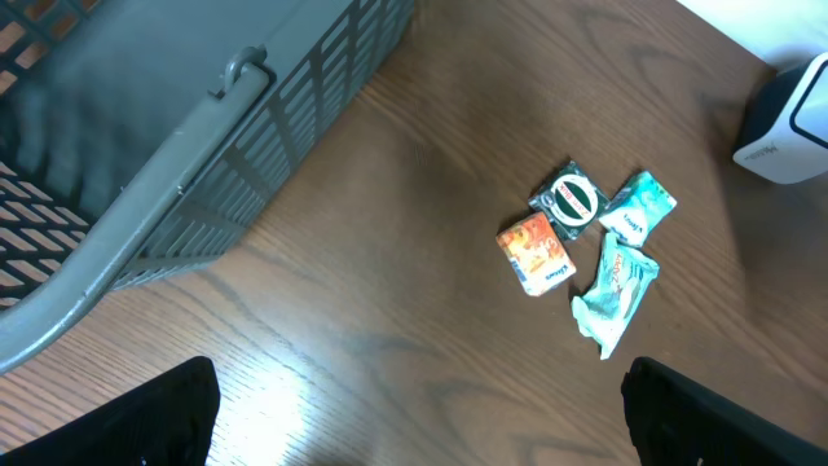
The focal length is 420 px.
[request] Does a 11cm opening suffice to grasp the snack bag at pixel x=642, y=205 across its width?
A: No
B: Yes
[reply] B
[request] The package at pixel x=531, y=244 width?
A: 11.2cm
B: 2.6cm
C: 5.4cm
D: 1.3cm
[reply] C
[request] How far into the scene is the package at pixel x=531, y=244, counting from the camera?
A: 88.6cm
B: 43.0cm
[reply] B
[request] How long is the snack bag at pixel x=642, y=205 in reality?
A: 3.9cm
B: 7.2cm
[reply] B
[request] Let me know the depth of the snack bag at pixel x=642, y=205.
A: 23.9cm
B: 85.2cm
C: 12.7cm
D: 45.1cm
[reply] D
